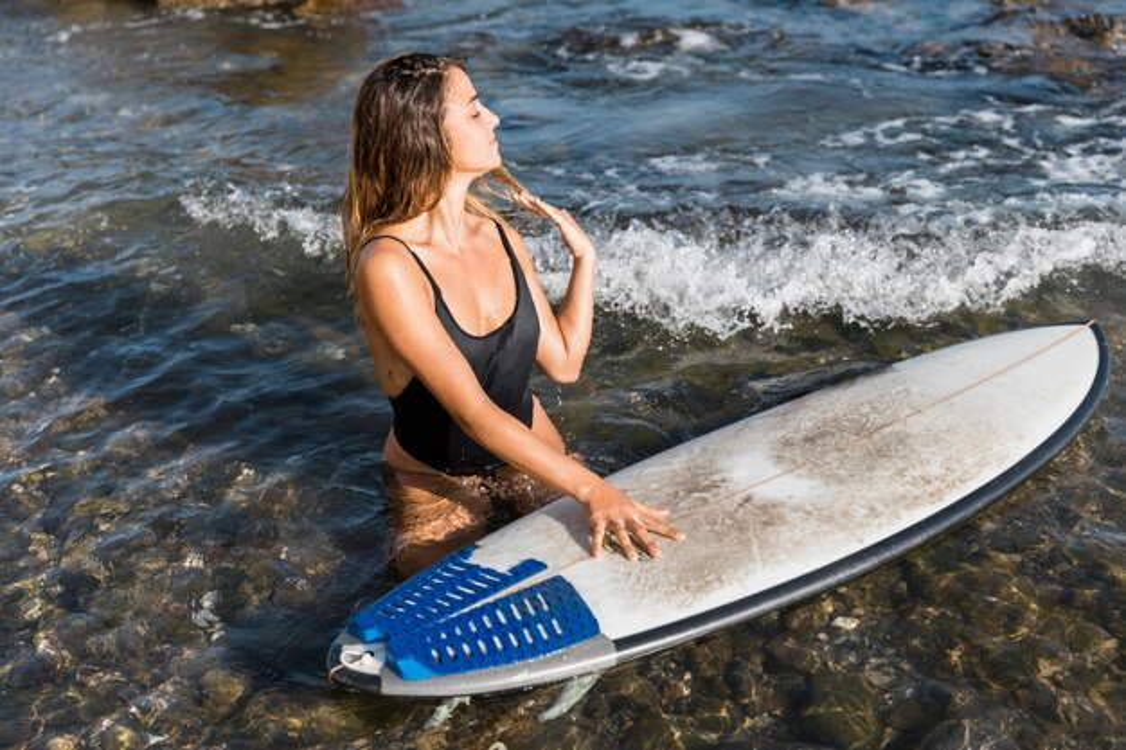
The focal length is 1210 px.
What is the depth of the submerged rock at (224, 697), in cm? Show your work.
Edge pixels: (220, 667), (220, 720)
Actual span: about 16.3 cm
Apparent span = 720 - 667 = 53 px
Distance = focal length * actual span / apparent span = 1210 * 16.3 / 53 = 372.1 cm
